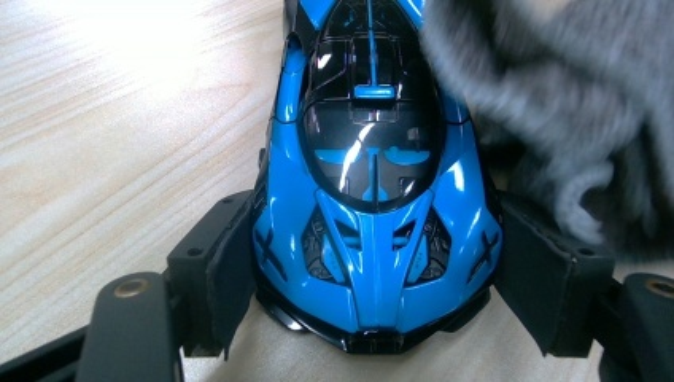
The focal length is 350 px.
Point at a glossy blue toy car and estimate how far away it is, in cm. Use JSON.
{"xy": [377, 234], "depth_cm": 7.8}
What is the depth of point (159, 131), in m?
0.129
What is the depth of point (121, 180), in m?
0.117
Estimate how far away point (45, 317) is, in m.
0.094
